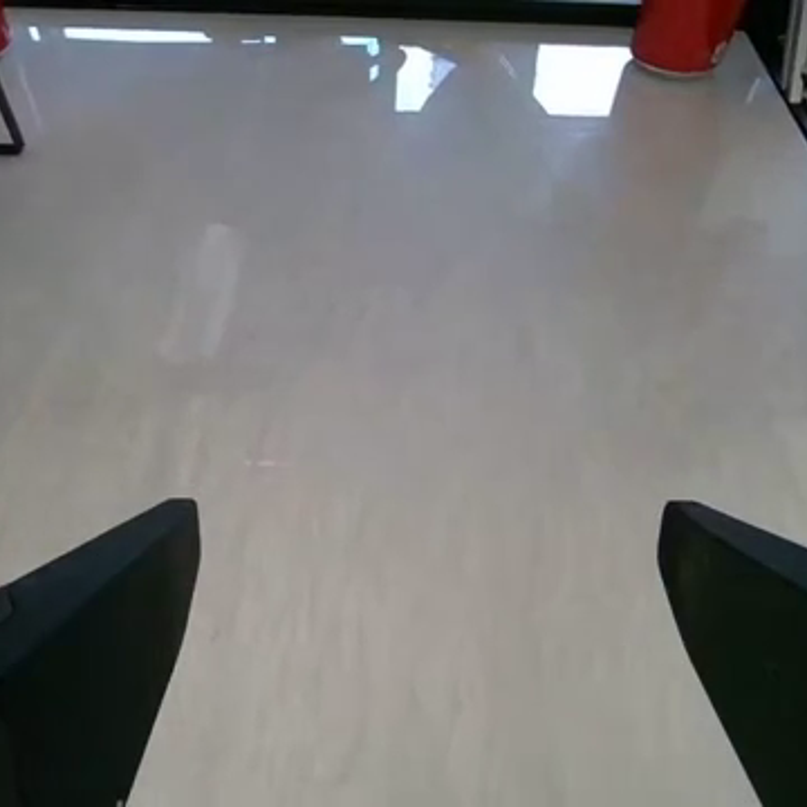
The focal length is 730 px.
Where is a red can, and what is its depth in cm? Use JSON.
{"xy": [682, 34], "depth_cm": 50.9}
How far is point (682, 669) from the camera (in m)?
0.26
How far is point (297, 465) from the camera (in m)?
0.32
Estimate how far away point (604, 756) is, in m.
0.24
